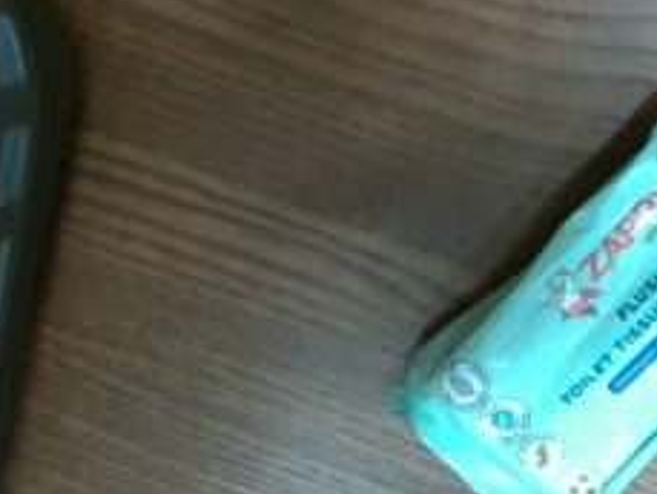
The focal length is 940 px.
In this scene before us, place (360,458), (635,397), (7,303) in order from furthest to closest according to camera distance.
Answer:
(360,458) → (7,303) → (635,397)

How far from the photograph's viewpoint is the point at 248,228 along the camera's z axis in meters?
0.295

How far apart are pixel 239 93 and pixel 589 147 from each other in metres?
0.104

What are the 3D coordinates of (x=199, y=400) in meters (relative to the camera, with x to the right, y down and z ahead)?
(-0.040, 0.050, 0.315)

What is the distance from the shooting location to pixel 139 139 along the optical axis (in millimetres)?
298

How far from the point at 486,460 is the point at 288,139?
0.111 metres

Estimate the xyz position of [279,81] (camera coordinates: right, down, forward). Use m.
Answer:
(-0.013, -0.048, 0.281)

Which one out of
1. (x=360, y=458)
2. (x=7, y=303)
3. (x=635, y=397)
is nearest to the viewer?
(x=635, y=397)

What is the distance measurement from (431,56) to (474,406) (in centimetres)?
10.1

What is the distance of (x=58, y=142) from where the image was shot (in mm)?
291

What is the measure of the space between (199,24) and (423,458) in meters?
0.149

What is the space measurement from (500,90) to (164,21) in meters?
0.100

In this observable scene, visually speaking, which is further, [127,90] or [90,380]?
[90,380]

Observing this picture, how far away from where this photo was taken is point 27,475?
0.339 m

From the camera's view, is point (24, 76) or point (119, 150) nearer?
point (24, 76)

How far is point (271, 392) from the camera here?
30.8cm

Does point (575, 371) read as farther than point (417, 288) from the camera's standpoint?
No

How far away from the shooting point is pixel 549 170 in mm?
266

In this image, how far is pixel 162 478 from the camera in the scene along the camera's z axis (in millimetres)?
326

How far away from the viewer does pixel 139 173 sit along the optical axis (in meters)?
0.300

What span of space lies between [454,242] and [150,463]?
0.128 meters

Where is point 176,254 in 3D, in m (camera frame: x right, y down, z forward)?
(-0.045, 0.002, 0.304)

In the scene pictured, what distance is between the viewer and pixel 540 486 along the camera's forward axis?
0.263m
